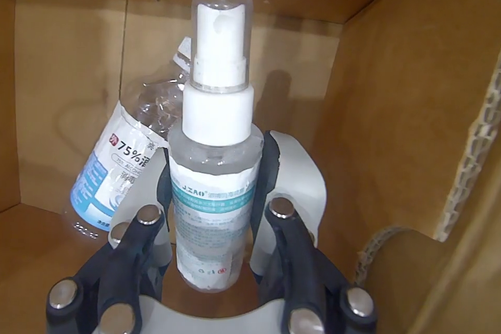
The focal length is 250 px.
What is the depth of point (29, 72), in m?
0.23
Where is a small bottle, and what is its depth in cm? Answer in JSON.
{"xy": [216, 145], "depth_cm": 9.1}
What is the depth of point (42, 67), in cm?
23.0
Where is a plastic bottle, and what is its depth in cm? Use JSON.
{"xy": [137, 128], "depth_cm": 16.8}
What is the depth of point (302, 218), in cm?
8.8
